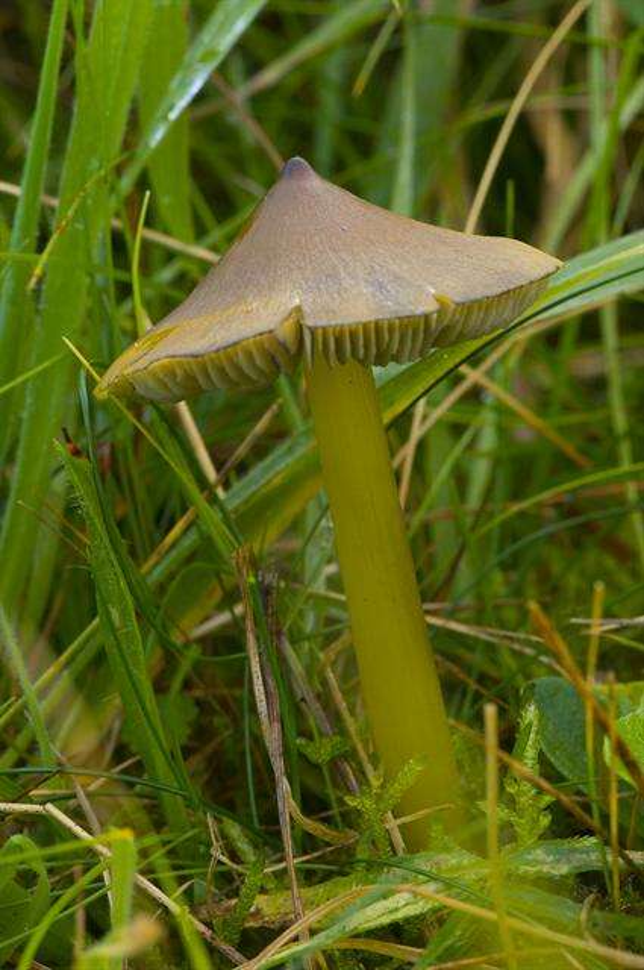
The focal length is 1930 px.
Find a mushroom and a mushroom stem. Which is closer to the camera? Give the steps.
Mushroom: at (346, 328), depth ≈ 18.5 cm
Mushroom stem: at (384, 591), depth ≈ 20.6 cm
Compare the depths: 18.5 < 20.6
Closer: mushroom
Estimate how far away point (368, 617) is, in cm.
20.7
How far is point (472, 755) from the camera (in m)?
0.22
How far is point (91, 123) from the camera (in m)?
0.23
